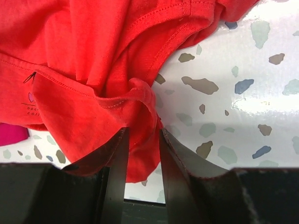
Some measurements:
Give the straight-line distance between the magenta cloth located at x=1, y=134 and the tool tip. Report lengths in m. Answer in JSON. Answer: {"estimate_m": 0.225}
